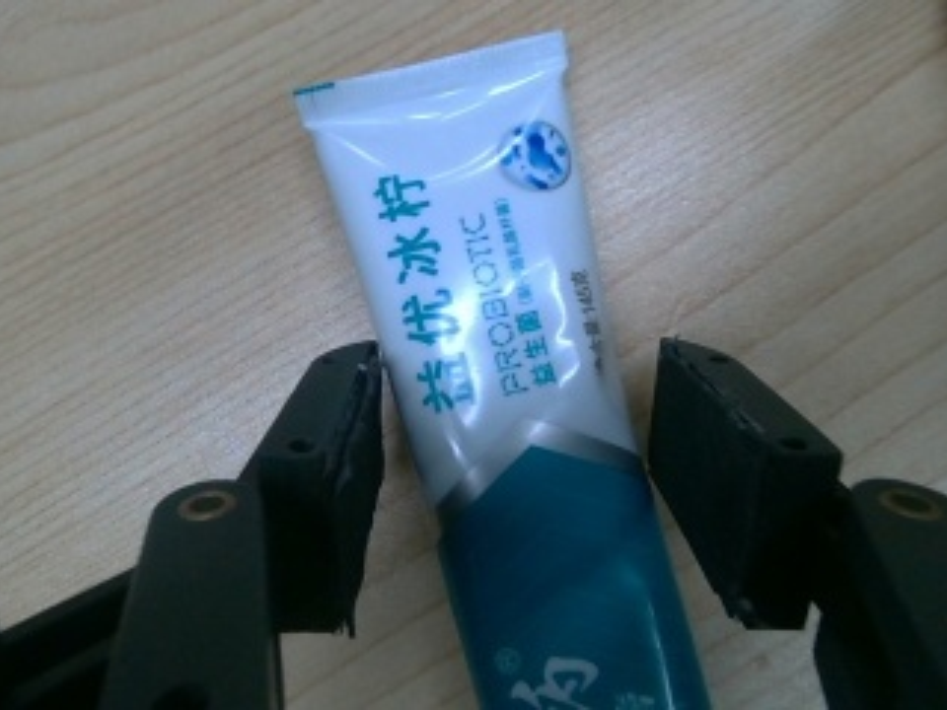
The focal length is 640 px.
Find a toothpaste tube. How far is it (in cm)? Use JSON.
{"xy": [442, 134], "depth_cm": 10.1}
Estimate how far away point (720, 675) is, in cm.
10.8
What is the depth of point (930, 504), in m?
0.064
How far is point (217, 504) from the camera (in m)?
0.066
